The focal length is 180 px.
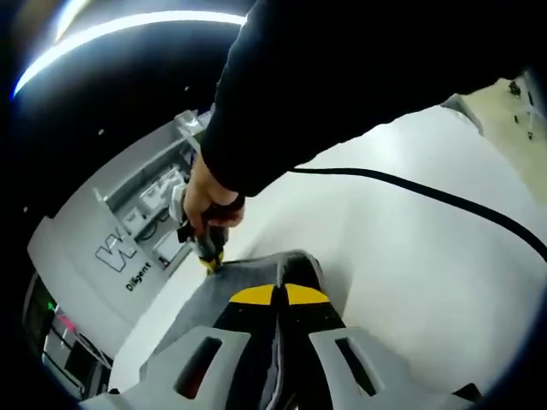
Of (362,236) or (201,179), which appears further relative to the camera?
(201,179)

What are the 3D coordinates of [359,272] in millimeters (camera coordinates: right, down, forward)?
(74, 60, 142)

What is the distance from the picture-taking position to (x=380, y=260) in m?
0.133

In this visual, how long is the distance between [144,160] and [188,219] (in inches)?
115.96

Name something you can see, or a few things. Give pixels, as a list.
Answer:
- black cable (429, 192)
- white worktop (402, 265)

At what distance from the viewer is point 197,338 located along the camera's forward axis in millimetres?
52

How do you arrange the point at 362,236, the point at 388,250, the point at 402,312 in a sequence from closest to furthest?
the point at 402,312
the point at 388,250
the point at 362,236

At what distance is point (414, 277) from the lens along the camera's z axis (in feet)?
0.311

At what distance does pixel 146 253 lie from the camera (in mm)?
1968

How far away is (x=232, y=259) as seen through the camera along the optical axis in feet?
1.253

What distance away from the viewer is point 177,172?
203.5cm

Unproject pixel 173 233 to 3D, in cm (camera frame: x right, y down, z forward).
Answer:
(-131.1, 36.8, 200.8)

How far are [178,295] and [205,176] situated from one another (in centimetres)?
46.2

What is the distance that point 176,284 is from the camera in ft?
1.911

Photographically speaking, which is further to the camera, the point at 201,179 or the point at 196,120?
the point at 196,120

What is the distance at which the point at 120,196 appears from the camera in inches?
66.41

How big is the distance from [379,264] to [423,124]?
0.293 meters

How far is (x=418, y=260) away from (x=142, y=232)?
9.122ft
